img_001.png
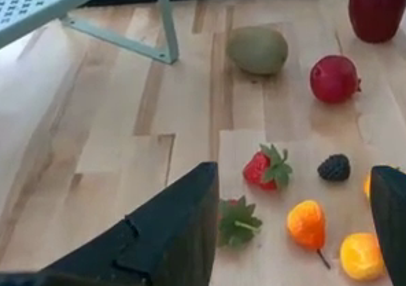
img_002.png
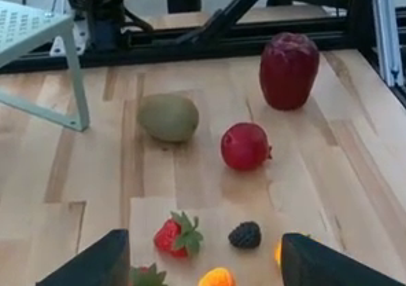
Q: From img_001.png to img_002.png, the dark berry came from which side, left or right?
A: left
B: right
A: B: right
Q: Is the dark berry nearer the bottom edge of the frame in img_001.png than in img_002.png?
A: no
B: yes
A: A: no
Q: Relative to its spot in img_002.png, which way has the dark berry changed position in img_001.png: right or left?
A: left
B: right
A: B: right
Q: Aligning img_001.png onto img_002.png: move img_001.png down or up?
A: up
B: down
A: B: down
